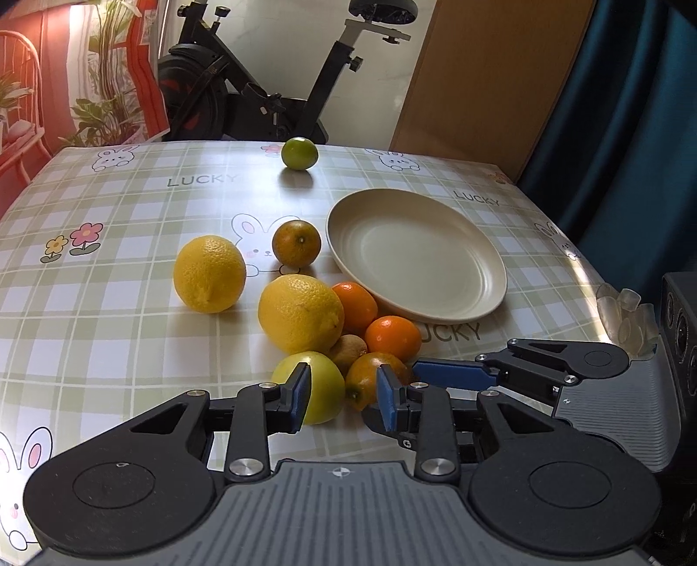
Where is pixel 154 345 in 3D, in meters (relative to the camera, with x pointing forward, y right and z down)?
(0.211, -0.138, 0.038)

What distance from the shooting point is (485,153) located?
634mm

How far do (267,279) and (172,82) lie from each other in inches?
45.23

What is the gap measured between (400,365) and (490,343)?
0.409ft

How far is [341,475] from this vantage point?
0.186 ft

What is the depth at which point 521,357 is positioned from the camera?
0.580 ft

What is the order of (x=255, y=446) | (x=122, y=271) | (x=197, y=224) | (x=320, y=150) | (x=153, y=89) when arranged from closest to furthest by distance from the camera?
(x=255, y=446)
(x=122, y=271)
(x=197, y=224)
(x=320, y=150)
(x=153, y=89)

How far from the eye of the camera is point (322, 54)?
1.04 metres

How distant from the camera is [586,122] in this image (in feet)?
1.49

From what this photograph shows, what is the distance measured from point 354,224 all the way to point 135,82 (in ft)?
3.47

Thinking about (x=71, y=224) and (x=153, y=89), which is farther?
(x=153, y=89)

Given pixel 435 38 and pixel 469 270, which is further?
pixel 435 38

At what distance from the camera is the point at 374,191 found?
14.29 inches

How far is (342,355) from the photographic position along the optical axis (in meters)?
0.22

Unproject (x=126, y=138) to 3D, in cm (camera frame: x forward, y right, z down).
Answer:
(82.0, -71.4, -51.7)

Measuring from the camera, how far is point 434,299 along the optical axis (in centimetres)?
29.7

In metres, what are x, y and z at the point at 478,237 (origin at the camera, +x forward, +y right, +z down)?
(0.354, 0.160, -0.067)

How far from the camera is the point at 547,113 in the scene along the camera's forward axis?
0.52 meters

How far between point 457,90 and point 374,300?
1.841 ft

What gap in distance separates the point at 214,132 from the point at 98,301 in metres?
1.07

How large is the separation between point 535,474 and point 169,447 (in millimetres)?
80

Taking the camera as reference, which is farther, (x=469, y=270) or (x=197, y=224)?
(x=469, y=270)

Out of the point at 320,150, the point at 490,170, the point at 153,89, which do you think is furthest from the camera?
the point at 153,89
